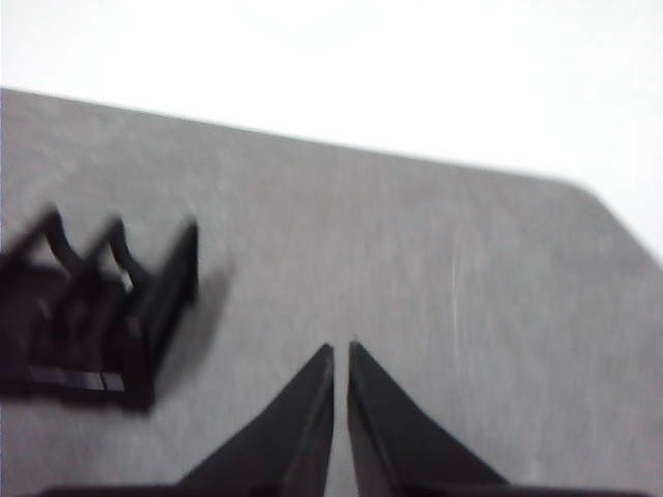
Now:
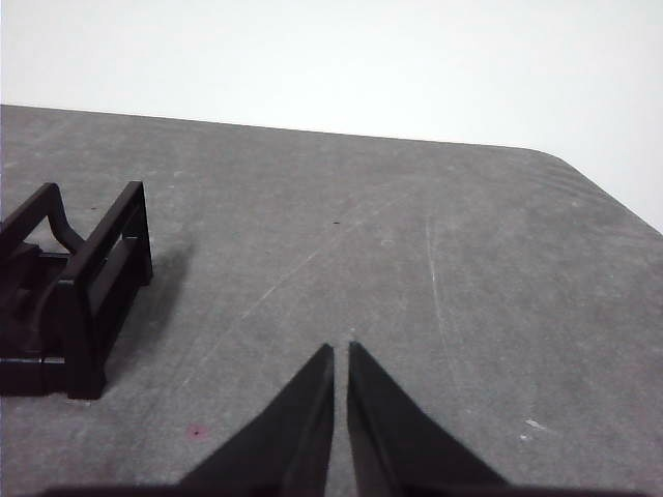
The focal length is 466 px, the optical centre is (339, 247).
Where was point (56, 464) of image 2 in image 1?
[111, 473]
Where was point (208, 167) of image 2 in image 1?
[251, 181]
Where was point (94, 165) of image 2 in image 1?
[147, 173]
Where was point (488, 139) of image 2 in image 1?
[523, 167]
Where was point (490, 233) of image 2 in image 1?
[516, 272]
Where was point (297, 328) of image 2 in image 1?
hidden
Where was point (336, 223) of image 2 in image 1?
[367, 250]
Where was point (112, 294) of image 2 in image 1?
[166, 319]
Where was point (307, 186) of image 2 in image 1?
[342, 208]
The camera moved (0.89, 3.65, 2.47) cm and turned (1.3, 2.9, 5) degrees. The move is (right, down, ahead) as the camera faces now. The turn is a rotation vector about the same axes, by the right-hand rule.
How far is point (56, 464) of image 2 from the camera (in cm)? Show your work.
Match in image 1: (111, 473)
Lens distortion: small
Corrected for the turn = (111, 473) rotated by (-1.3, -2.9, -5) degrees = (100, 513)
Disparity in y = 513 - 464 = 49 px
Pixels from centre = 513 - 247 = 266 px
Depth = (focal length * move down - pixels from centre * move ahead) / disparity = (466 * 3.65 - 266 * 2.47) / 49 = (1700.9 - 657.02) / 49 = 1043.88 / 49 = 21.3 cm
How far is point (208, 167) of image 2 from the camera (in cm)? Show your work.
Match in image 1: (251, 181)
Lens distortion: small
Corrected for the turn = (251, 181) rotated by (-1.3, -2.9, -5) degrees = (222, 200)
Disparity in y = 200 - 167 = 33 px
Pixels from centre = 200 - 247 = -47 px
Depth = (focal length * move down - pixels from centre * move ahead) / disparity = (466 * 3.65 - (-47) * 2.47) / 33 = (1700.9 - (-116.09)) / 33 = 1816.99 / 33 = 55.1 cm
